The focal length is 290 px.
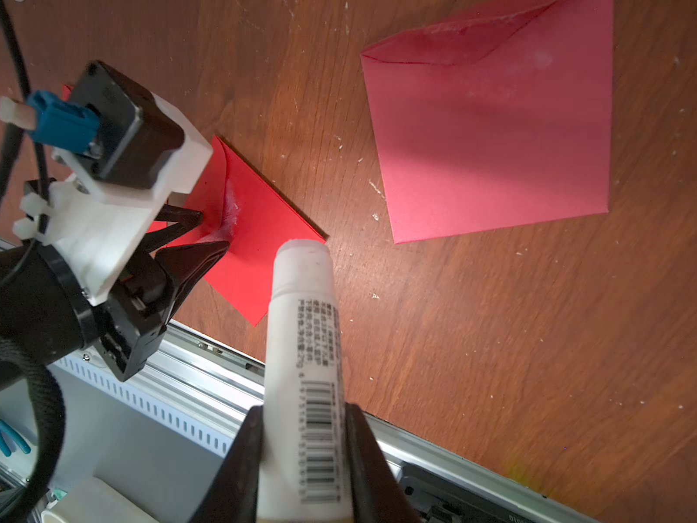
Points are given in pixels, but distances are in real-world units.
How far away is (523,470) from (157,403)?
1.183 ft

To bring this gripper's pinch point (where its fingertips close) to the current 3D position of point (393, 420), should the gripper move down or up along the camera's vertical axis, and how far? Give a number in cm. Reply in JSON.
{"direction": "down", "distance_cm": 7.2}

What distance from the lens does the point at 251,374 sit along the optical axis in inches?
10.95

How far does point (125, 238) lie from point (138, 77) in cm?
14.0

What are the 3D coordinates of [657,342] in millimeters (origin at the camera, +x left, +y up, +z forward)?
(-168, -42, 187)

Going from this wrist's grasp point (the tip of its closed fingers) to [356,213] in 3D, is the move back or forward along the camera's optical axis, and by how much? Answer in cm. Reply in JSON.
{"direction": "forward", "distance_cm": 10.2}

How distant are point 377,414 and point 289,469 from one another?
0.200m

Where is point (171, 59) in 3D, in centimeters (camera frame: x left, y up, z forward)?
(12.2, 13.1, 18.7)

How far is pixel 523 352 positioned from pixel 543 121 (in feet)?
0.421

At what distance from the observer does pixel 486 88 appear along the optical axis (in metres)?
0.161

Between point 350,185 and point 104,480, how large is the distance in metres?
0.584

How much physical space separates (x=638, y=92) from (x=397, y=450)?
0.260m

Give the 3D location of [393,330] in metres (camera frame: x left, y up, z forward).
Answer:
(-0.031, -0.047, 0.221)

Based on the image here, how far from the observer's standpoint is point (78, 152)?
10.6 cm

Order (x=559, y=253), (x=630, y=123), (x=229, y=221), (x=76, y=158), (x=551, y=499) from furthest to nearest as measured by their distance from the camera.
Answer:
(x=551, y=499) → (x=229, y=221) → (x=559, y=253) → (x=630, y=123) → (x=76, y=158)

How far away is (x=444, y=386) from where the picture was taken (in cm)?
22.8

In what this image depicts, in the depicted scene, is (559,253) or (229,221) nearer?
(559,253)

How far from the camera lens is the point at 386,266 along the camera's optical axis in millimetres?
205

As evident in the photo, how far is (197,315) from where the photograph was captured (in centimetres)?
26.3

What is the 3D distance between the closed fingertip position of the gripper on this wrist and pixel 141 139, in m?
0.120

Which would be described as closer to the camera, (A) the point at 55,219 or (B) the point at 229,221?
(A) the point at 55,219

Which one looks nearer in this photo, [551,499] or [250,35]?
[250,35]

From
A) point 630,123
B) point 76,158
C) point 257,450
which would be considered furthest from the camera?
point 630,123

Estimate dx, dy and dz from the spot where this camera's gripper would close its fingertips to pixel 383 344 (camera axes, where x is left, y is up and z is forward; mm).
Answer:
(-37, -9, 133)

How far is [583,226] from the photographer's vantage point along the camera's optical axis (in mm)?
174

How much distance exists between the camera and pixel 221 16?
172mm

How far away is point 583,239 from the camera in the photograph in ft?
0.577
